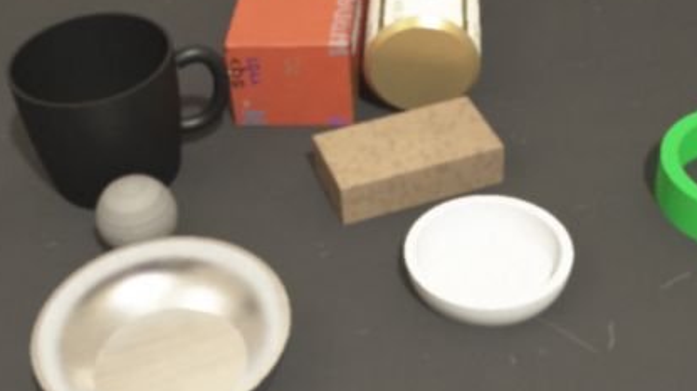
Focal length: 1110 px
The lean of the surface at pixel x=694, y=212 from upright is 0 deg.
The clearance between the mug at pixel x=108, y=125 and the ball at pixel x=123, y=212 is 9 millimetres.
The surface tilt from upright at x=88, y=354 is 62 deg.
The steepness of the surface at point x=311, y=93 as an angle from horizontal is 90 deg.
